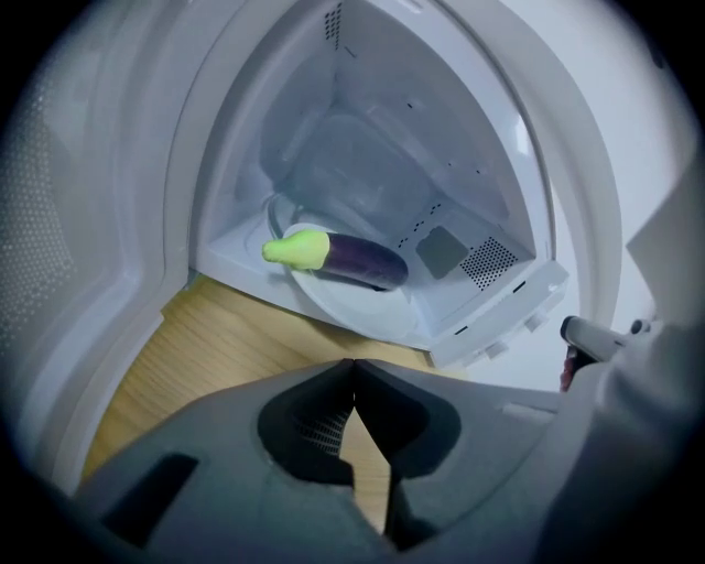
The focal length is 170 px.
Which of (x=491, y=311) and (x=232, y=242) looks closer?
(x=232, y=242)

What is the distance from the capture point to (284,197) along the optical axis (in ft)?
0.76

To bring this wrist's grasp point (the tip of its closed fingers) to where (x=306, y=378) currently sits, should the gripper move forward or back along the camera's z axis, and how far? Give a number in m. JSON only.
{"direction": "back", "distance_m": 0.038}

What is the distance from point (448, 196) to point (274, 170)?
32.1cm

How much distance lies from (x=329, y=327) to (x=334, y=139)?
322 millimetres

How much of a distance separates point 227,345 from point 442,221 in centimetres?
37.5

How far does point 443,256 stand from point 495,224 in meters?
0.10

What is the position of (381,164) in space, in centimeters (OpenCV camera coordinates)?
(5.5, -23.0, 29.0)

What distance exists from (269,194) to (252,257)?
135 millimetres

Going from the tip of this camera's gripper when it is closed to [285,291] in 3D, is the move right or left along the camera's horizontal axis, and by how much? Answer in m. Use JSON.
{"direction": "left", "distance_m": 0.066}

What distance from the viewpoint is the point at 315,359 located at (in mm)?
149

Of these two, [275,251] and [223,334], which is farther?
[223,334]

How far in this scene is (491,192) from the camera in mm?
167

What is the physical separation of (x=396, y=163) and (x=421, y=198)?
0.10 m

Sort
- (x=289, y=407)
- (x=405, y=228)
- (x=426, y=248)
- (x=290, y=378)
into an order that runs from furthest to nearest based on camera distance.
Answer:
(x=405, y=228) > (x=426, y=248) > (x=290, y=378) > (x=289, y=407)

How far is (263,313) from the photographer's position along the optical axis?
146 mm

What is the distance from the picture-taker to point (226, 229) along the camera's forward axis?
11.8 centimetres

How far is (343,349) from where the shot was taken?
6.84 inches

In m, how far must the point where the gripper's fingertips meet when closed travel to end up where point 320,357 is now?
0.06

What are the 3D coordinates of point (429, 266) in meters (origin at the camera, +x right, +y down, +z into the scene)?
(0.135, -0.025, 0.284)

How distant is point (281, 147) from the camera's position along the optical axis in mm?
199

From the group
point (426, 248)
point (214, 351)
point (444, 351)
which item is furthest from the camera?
point (426, 248)

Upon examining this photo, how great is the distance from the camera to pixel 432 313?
0.23 meters

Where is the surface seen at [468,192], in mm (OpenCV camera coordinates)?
(184, -142, 218)

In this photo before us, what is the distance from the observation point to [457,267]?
23.4 cm

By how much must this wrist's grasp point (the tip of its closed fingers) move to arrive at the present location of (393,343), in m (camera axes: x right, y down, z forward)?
(0.049, 0.037, 0.117)

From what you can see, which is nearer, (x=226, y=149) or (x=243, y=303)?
(x=226, y=149)
